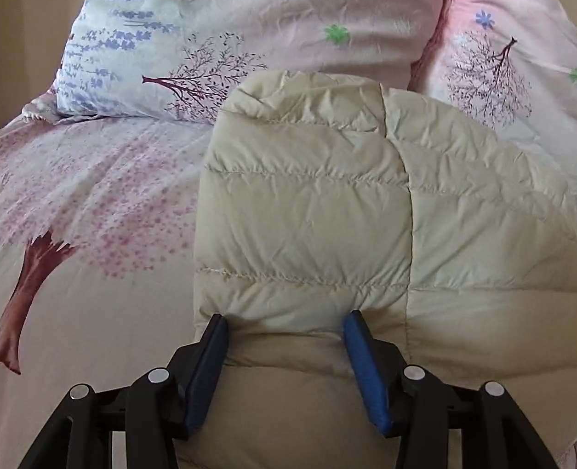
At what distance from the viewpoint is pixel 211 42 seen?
0.191m

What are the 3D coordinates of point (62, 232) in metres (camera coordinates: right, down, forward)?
(-0.153, -0.004, 0.146)

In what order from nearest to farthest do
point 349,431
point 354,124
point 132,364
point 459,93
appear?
point 349,431 < point 132,364 < point 354,124 < point 459,93

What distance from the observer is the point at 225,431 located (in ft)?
0.290

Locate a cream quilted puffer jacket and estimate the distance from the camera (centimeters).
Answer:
[358, 226], 12.3 centimeters

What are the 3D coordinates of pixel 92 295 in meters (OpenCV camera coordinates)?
(-0.110, 0.033, 0.128)

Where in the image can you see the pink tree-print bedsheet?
(59, 208)

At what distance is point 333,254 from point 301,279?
0.017 meters

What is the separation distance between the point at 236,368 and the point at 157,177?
0.513ft

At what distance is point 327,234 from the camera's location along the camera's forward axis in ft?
0.398

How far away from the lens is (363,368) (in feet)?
0.286

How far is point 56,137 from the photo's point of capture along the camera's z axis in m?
0.208

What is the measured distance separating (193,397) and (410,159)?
5.64 inches

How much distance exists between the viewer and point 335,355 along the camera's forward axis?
0.376 ft

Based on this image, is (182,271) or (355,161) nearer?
(355,161)

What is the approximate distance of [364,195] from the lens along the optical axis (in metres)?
0.126

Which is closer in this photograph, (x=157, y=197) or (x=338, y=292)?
(x=338, y=292)

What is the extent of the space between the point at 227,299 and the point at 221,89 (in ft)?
0.601

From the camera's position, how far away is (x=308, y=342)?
0.118 meters
